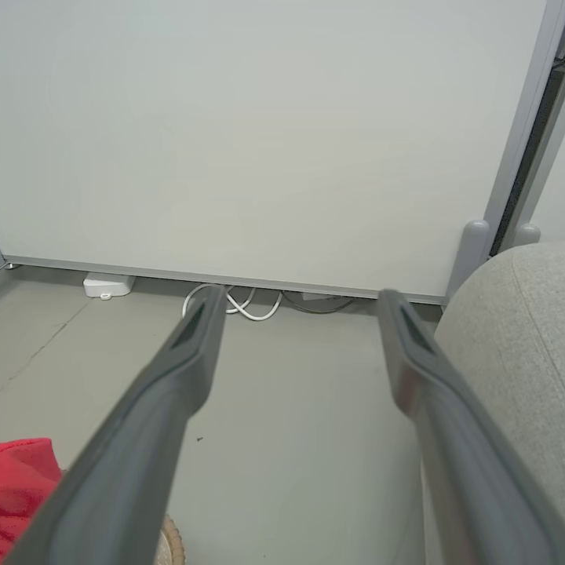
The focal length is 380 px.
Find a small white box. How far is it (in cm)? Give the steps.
Pixel: (104, 285)
Endpoints: (83, 284), (130, 288)
Size in pixels = √((130 - 83)² + (288 - 284)²) = 47 px
True size ≈ 10.0 cm
Depth = focal length · true size / size in pixels = 380 · 10.0 / 47 = 80.9 cm
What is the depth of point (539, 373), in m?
0.249
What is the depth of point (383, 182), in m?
0.613
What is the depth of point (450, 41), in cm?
49.3
